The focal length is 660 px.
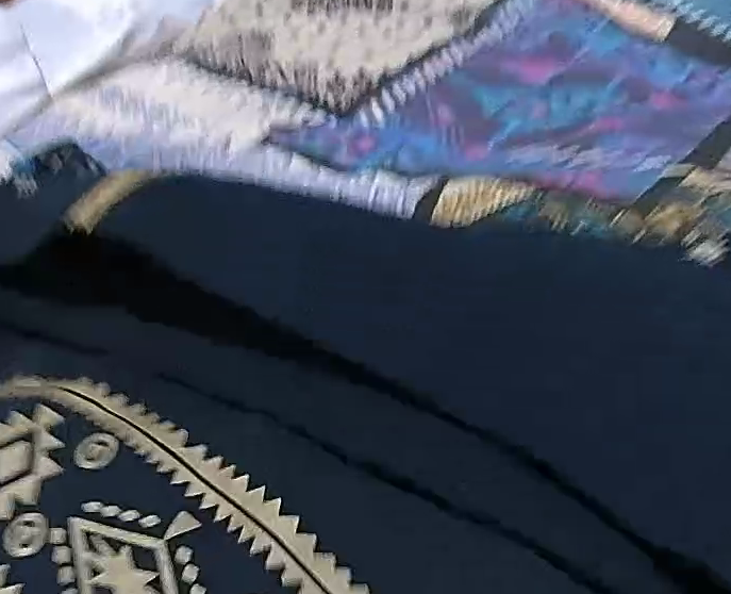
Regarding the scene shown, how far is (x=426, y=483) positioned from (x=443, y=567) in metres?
0.020

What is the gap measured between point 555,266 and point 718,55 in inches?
13.96

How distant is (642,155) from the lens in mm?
256

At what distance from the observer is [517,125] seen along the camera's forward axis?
0.344m

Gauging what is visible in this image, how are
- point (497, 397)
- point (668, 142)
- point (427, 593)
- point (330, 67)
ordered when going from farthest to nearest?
point (330, 67)
point (668, 142)
point (497, 397)
point (427, 593)

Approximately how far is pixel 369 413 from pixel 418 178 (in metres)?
0.144

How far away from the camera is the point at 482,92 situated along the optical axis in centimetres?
38.6

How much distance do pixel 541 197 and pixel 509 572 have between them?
0.146 meters

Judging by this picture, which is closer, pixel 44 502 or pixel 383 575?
pixel 383 575

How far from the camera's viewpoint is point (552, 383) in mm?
142

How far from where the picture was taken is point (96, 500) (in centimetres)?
15.4

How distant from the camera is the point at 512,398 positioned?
143 millimetres

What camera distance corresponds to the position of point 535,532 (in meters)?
0.127

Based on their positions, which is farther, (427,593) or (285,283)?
(285,283)

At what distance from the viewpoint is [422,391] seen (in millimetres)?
150

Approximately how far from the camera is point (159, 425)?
16.8 centimetres

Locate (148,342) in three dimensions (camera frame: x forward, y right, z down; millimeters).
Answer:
(185, -63, 10)

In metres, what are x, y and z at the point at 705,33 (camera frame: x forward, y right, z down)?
(0.416, 0.233, -0.213)

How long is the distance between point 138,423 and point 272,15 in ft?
1.243

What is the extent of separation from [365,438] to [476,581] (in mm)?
43

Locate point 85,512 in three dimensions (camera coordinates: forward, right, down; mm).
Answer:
(151, -73, 50)

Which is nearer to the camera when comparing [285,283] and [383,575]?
[383,575]

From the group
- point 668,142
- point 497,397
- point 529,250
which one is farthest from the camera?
point 668,142
